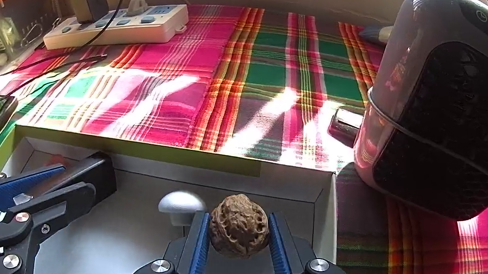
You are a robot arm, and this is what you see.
Grasp planning: width of the walnut (inches)? Leave out the unit.
Answer: 1.0
In this picture, how far from the camera is the walnut (inches)? Leave out the unit.
Answer: 4.2
